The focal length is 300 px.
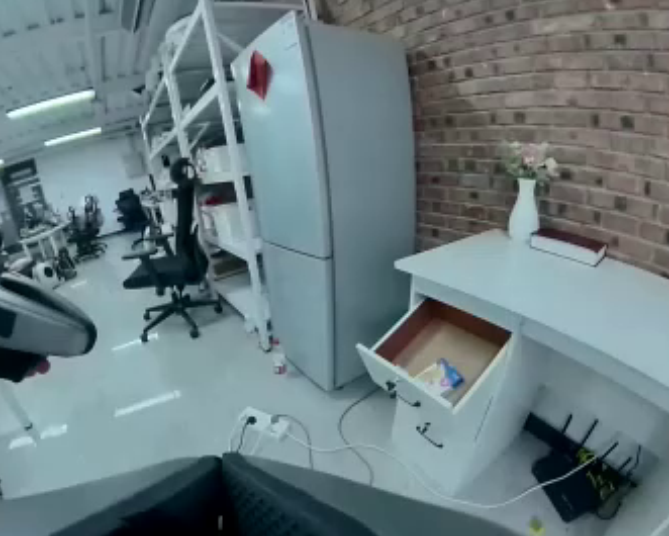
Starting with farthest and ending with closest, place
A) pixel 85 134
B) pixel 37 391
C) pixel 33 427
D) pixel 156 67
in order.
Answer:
pixel 85 134
pixel 156 67
pixel 37 391
pixel 33 427

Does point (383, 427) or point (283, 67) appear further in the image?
point (383, 427)

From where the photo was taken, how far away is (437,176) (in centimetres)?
148.6

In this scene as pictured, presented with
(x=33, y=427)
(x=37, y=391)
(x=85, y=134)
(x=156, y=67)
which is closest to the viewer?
(x=33, y=427)

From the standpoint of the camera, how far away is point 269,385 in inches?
60.47

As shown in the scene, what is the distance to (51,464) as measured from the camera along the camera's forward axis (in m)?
0.841

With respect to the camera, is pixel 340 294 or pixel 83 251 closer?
pixel 340 294

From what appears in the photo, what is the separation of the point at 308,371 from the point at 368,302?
480 mm

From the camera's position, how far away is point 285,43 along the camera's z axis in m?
0.994

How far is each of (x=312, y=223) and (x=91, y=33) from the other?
10.939 ft

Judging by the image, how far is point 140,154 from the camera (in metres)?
4.347

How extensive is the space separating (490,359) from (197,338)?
1.752m

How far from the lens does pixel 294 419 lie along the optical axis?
52.33 inches

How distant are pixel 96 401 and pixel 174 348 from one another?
64.0 cm

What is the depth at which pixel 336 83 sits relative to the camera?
3.589 feet

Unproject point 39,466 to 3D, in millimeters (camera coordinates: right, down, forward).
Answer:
(-1336, 981, 807)

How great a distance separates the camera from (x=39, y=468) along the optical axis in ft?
2.619

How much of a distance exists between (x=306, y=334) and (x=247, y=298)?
2.753 feet

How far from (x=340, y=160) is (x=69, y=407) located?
195.3 cm

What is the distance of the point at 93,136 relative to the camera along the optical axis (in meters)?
3.805

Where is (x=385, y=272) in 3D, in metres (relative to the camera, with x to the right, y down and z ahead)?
(0.237, 0.018, 1.499)

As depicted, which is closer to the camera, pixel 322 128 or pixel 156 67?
pixel 322 128

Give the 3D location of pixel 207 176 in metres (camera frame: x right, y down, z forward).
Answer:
(-0.826, -0.643, 1.917)
